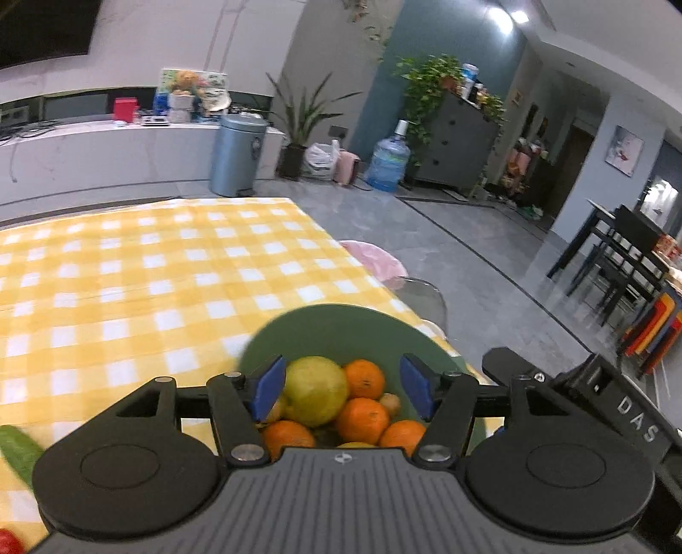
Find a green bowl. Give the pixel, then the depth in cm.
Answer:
[341,330], 28.5 cm

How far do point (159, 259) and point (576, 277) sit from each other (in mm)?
2848

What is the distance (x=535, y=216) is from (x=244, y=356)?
5234mm

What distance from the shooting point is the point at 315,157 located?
1.960 m

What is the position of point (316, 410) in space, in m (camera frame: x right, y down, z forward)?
(-0.020, 0.095, 0.228)

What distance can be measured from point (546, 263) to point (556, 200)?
2.580 m

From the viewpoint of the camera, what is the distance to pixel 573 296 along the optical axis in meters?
2.104

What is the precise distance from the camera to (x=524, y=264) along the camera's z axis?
7.277 feet

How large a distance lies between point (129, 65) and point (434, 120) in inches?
88.44

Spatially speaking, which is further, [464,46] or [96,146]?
[464,46]

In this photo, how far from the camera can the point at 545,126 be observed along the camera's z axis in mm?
3866

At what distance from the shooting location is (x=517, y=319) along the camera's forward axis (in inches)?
57.28

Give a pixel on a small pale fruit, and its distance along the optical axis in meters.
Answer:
(390, 403), 0.272 meters

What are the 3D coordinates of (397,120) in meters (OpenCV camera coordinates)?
(0.453, -1.370, 2.396)

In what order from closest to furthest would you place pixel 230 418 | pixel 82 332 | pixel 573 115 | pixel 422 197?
pixel 230 418
pixel 82 332
pixel 422 197
pixel 573 115

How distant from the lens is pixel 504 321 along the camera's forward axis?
1404mm

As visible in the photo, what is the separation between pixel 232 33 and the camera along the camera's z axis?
1283 millimetres

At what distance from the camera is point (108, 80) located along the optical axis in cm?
103.5

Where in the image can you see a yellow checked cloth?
(141, 281)

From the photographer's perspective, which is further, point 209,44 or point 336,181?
point 336,181
